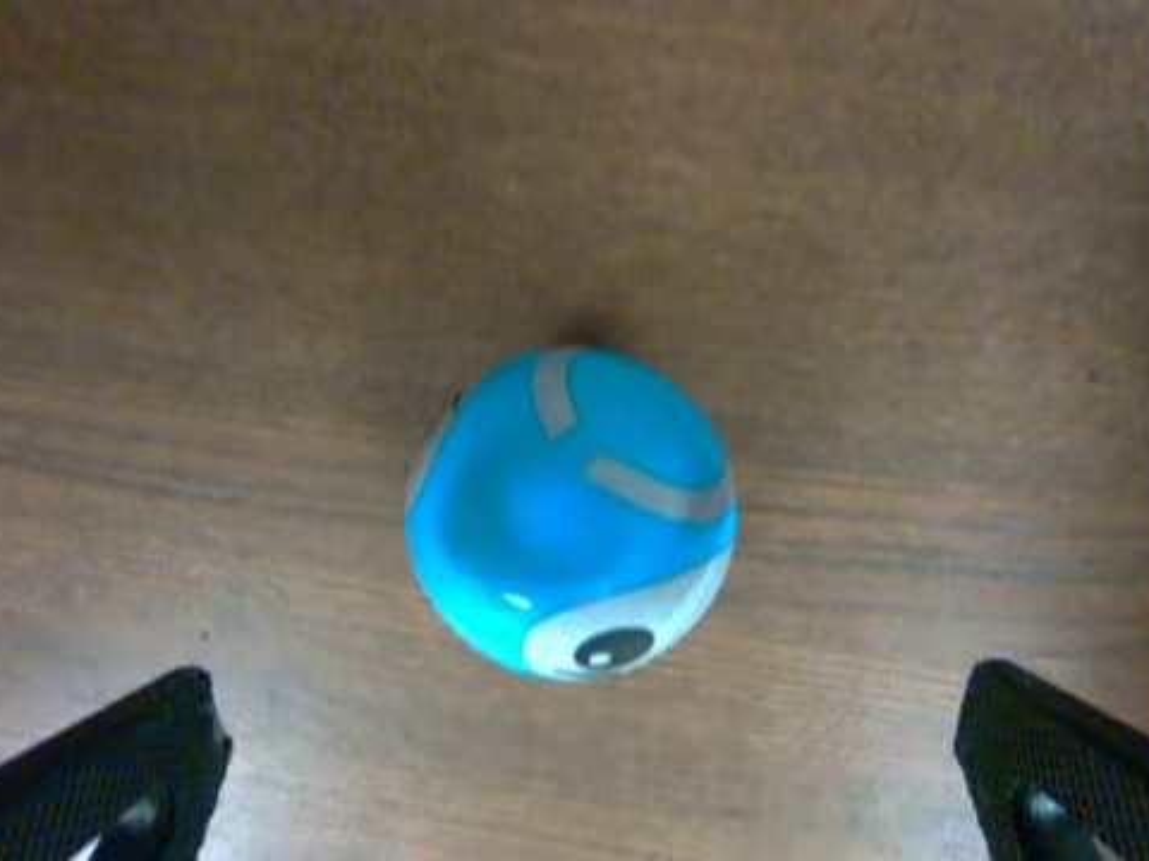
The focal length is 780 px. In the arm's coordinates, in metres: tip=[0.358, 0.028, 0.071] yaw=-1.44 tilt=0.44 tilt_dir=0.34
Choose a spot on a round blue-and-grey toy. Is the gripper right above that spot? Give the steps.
Round blue-and-grey toy: at (573, 510)
Spot straight below the gripper: (608, 640)
Offset right in the image ≈ -0.005 m
Offset up in the image ≈ 0.022 m
Image right, in the arm's axes = (cos(yaw), sin(yaw)) = (cos(-1.44), sin(-1.44)) = (0.130, -0.991)
Image up, in the arm's axes = (-sin(yaw), cos(yaw)) = (0.991, 0.130)
Move = offset right * image right + offset up * image up = -0.005 * (0.130, -0.991) + 0.022 * (0.991, 0.130) = (0.021, 0.008) m
Goal = tip + move = (0.358, 0.028) + (0.021, 0.008) = (0.379, 0.036) m
Length of the move = sqrt(0.021^2 + 0.008^2) = 0.022 m
Lined up (within 0.02 m)? 0.022 >= 0.02, so no
